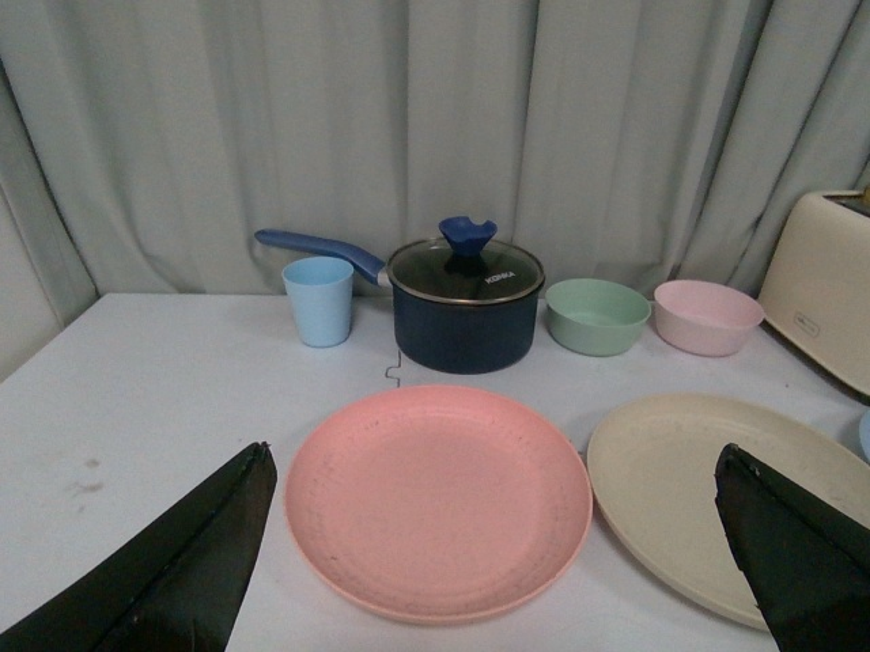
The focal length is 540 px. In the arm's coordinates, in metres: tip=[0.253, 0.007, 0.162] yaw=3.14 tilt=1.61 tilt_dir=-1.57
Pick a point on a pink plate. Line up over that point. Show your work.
Pink plate: at (439, 499)
Where the gripper would land: below the picture
Gap right in the picture ≈ 0.005 m
Gap up in the picture ≈ 0.239 m
Picture right, in the arm's axes = (cos(yaw), sin(yaw)) = (cos(3.14), sin(3.14)) = (-1.000, 0.002)
Picture up, in the arm's axes = (-sin(yaw), cos(yaw)) = (-0.002, -1.000)
Move = gap right · picture right + gap up · picture up = 0.005 · (-1.000, 0.002) + 0.239 · (-0.002, -1.000) = (-0.005, -0.239) m
New position = tip + move = (0.253, 0.007) + (-0.005, -0.239) = (0.248, -0.232) m
Length of the move = √((-0.005)² + (-0.239)²) = 0.239 m
Already lined up (within 0.02 m)? 0.239 ≥ 0.02, so no
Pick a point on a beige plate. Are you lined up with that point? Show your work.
Beige plate: at (657, 447)
Where the gripper would land: below the picture
Gap right in the picture ≈ 0.195 m
Gap up in the picture ≈ 0.289 m
Picture right, in the arm's axes = (cos(yaw), sin(yaw)) = (cos(3.14), sin(3.14)) = (-1.000, 0.002)
Picture up, in the arm's axes = (-sin(yaw), cos(yaw)) = (-0.002, -1.000)
Move = gap right · picture right + gap up · picture up = 0.195 · (-1.000, 0.002) + 0.289 · (-0.002, -1.000) = (-0.196, -0.289) m
New position = tip + move = (0.253, 0.007) + (-0.196, -0.289) = (0.057, -0.282) m
Length of the move = √((-0.196)² + (-0.289)²) = 0.349 m
Lined up (within 0.02 m)? 0.349 ≥ 0.02, so no
